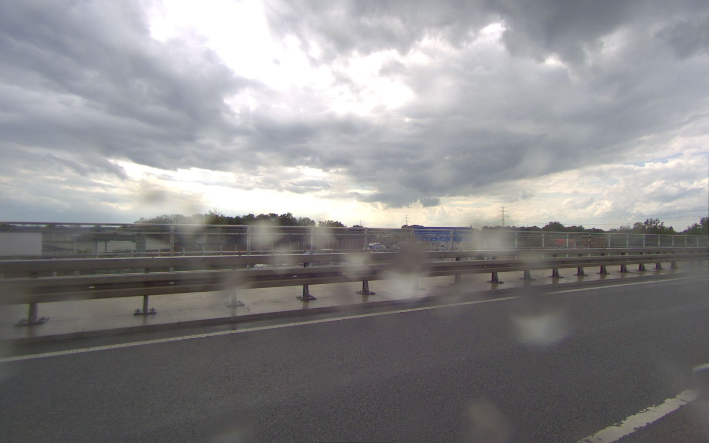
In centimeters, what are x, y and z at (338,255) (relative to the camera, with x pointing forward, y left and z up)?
(726, 38, -60)

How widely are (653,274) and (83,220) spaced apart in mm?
16026

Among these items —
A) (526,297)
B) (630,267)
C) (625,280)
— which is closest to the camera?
(526,297)

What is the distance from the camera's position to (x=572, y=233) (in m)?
17.0

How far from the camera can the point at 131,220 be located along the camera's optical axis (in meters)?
8.26

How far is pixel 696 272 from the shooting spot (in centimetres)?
1297

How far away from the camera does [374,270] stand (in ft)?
24.5

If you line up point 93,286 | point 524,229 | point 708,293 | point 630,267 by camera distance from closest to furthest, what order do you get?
point 93,286 → point 708,293 → point 630,267 → point 524,229

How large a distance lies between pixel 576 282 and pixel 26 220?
42.4 feet

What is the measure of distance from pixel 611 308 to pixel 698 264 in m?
13.0

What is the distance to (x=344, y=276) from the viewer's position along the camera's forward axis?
7.00 metres

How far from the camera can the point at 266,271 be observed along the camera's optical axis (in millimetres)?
6280

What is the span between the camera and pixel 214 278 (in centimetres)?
591

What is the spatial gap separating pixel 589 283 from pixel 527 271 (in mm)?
1691

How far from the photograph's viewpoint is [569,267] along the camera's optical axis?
12.8m

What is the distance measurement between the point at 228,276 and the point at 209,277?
29 centimetres

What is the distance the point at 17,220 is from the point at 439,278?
30.4 ft

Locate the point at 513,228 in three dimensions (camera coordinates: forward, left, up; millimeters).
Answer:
(15064, -6468, -185)

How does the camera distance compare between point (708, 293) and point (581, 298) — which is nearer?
point (581, 298)

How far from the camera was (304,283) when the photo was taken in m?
6.98

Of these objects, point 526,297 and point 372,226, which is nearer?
point 526,297

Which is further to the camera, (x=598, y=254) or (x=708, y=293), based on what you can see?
(x=598, y=254)

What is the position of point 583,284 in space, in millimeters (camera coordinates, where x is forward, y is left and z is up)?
(9406, -5847, -1489)
